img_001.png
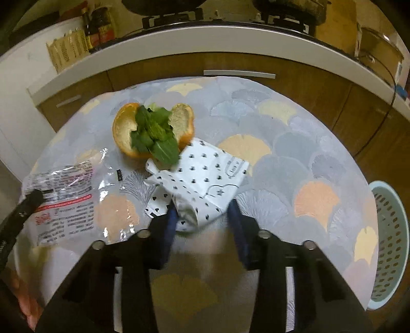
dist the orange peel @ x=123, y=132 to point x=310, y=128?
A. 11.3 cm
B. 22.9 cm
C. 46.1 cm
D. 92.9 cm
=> B. 22.9 cm
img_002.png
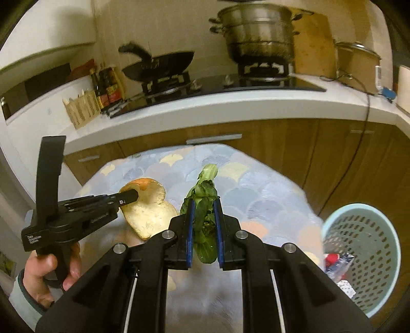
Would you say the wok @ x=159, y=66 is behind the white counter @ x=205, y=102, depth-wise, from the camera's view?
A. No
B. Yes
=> B. Yes
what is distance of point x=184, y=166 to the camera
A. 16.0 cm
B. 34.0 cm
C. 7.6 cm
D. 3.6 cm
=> B. 34.0 cm
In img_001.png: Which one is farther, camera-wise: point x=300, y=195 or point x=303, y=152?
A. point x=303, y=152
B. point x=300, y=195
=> A. point x=303, y=152
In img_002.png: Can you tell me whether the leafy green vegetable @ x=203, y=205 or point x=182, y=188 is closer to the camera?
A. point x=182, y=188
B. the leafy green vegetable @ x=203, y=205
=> B. the leafy green vegetable @ x=203, y=205
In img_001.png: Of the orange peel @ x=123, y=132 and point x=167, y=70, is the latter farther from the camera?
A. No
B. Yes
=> B. Yes
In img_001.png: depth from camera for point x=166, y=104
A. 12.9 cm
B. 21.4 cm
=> B. 21.4 cm
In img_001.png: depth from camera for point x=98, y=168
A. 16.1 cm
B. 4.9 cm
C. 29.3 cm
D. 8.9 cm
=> A. 16.1 cm
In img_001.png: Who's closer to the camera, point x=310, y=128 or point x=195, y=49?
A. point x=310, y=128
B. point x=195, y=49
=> A. point x=310, y=128
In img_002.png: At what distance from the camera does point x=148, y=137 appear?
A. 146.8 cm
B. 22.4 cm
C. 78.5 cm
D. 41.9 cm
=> D. 41.9 cm
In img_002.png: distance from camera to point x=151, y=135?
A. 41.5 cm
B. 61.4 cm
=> A. 41.5 cm
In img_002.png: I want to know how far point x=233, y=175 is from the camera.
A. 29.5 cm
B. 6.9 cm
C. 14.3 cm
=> A. 29.5 cm
